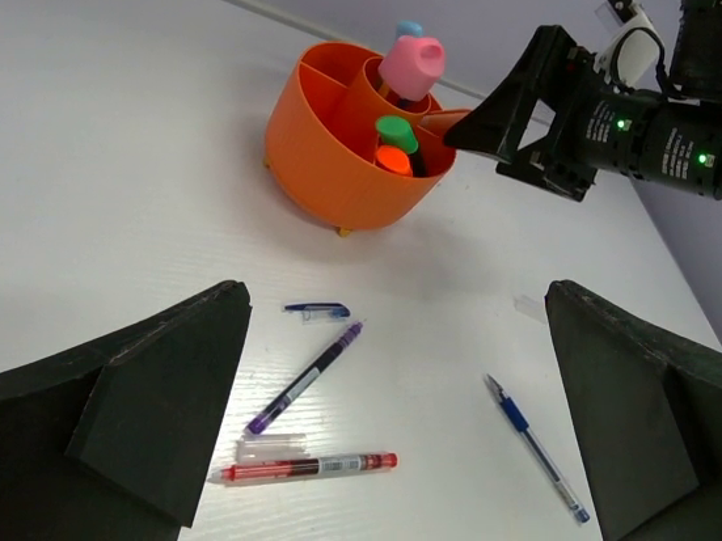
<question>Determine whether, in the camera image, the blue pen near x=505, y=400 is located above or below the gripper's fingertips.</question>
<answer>Below</answer>
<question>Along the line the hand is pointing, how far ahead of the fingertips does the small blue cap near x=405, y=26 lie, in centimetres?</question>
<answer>27.5cm</answer>
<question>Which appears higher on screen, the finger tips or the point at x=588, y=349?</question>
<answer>The finger tips</answer>
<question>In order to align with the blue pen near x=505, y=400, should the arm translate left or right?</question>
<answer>Right</answer>
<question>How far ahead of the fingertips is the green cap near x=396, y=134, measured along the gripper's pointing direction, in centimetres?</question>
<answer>21.5cm</answer>
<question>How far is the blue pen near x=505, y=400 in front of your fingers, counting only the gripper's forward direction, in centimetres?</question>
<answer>8.1cm</answer>
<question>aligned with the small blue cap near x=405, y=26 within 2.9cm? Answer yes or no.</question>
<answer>No</answer>
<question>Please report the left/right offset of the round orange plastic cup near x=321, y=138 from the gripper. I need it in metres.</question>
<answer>0.061m to the left</answer>
